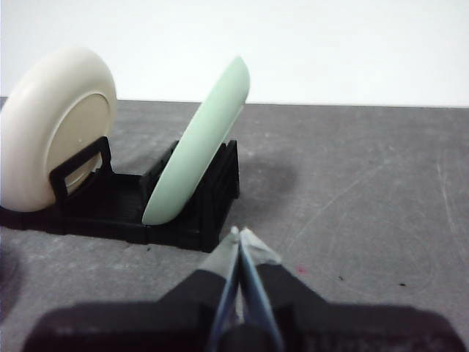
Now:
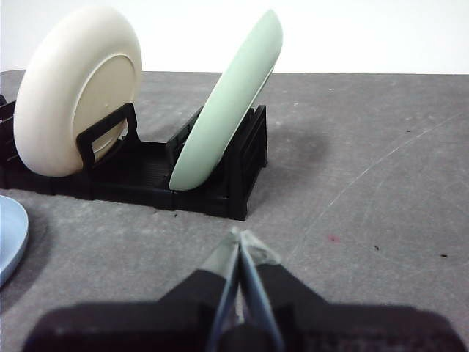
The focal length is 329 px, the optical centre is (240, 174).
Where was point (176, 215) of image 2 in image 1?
[149, 250]
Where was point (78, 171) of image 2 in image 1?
[50, 206]
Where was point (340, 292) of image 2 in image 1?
hidden
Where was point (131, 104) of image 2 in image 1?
[105, 138]
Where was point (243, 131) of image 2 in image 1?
[215, 167]
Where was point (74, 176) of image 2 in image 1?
[45, 210]
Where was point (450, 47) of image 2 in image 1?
[408, 82]
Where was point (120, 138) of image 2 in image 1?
[94, 170]
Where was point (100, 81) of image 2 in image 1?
[75, 119]
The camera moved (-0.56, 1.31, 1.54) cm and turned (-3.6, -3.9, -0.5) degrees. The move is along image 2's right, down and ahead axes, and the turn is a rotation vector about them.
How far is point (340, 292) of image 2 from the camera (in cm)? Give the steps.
Match in image 1: hidden, so can't triangulate
Depth by eye ≈ 25.4 cm
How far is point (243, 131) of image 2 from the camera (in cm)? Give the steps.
Match in image 1: (215, 167)
Lens distortion: small
Without the rotation = (215, 167) rotated by (3.6, 3.9, 0.5) degrees = (238, 146)
Shift in y = 146 − 131 = 15 px
Pixels from centre = 146 − 174 = -28 px
Depth = (focal length × move down − pixels from centre × move ahead) ÷ shift = (329 × 1.31 − (-28) × 1.54) ÷ 15 = (430.99 − (-43.12)) ÷ 15 = 474.11 ÷ 15 = 31.6 cm
